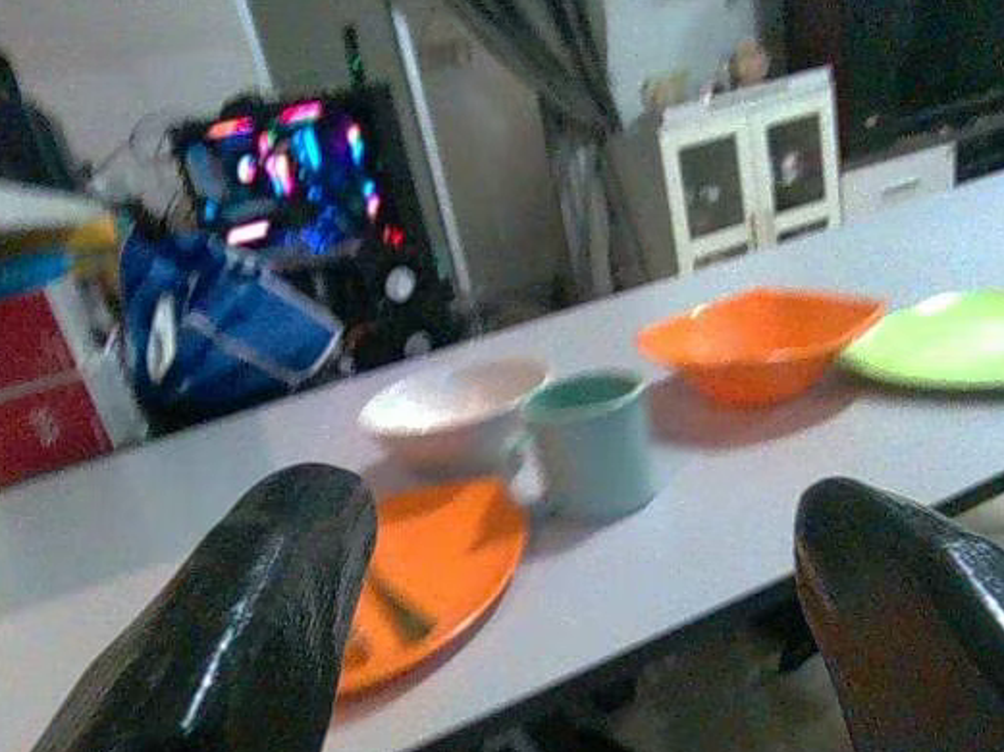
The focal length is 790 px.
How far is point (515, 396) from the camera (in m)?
0.653
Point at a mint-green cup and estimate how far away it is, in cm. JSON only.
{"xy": [588, 429], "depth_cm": 48.2}
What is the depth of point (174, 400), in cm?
100.7
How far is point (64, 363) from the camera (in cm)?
90.4
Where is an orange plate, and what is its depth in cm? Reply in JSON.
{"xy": [704, 344], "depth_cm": 72.1}
